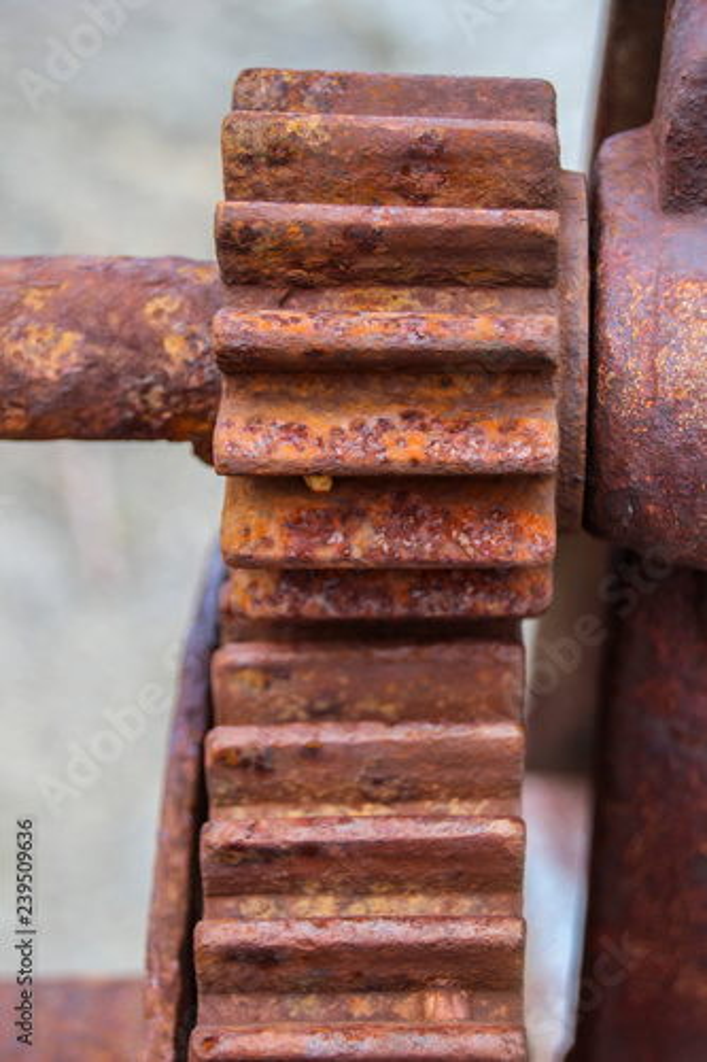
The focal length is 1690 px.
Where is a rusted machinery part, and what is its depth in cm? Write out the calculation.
Pixel: (410, 315)
Edges: (389, 77), (410, 617)
Span in the image = sqrt((410 - 389)**2 + (617 - 77)**2) = 540 px
Actual span ~ 12.0 cm
Depth = focal length * actual span / span in the image = 1690 * 12.0 / 540 = 37.6 cm
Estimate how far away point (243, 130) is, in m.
0.37
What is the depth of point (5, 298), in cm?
39.4
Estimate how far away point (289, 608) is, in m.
0.39
